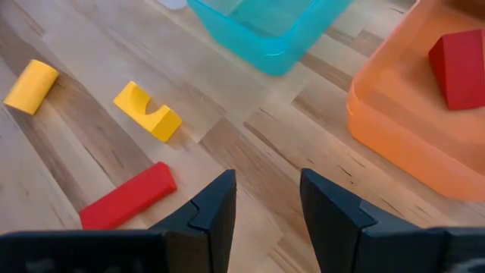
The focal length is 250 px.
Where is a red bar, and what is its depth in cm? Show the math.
Location: (129, 199)
Edges: (119, 186), (136, 214)
Size in pixels = √((136 - 119)² + (214 - 186)²) = 33 px
Physical size ≈ 3.2 cm
Distance = focal length × physical size / size in pixels = 250 × 3.2 / 33 = 24.2 cm
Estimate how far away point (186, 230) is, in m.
0.058
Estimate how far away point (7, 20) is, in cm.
37.0
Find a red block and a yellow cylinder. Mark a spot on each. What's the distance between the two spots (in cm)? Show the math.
Red block: pixel (458, 64), depth ≈ 21.1 cm
Yellow cylinder: pixel (30, 86), depth ≈ 28.4 cm
Gap in the image plane ≈ 43.6 cm
Depth gap = 28.4 - 21.1 = 7.3 cm
Straight-line distance = √(gap in the image plane² + depth gap²) = √(43.6² + 7.3²) = 44.2 cm
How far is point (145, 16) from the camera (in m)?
0.324
